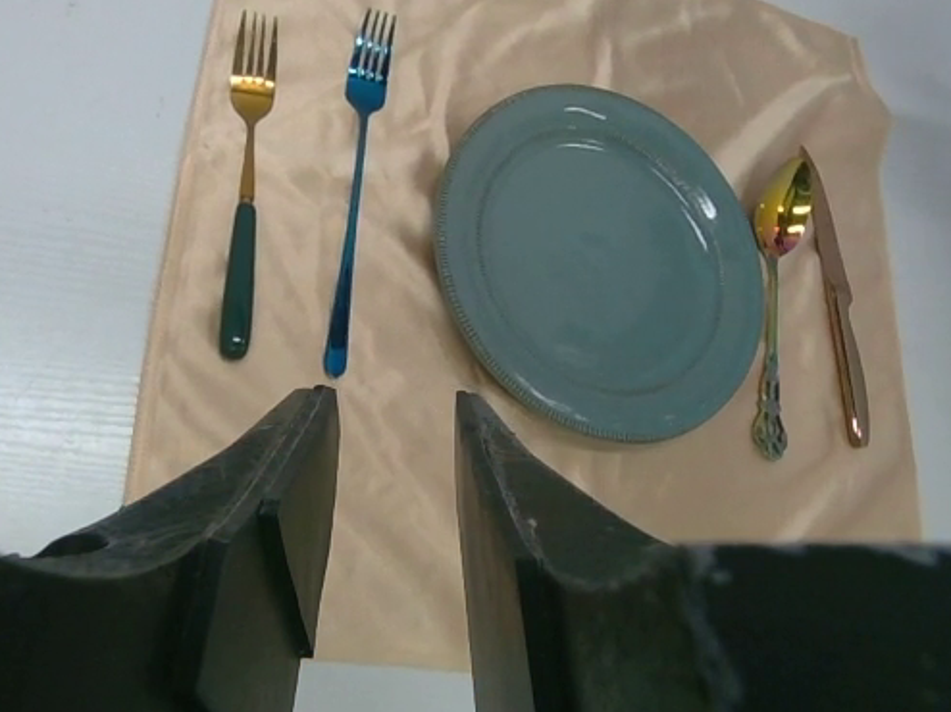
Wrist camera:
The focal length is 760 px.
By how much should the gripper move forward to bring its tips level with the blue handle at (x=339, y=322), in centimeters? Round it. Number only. 16
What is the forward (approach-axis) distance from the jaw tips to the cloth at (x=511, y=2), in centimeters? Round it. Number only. 39
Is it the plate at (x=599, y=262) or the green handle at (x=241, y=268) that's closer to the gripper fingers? green handle
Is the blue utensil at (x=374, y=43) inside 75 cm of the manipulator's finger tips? Yes.
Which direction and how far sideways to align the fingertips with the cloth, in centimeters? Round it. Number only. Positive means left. -6
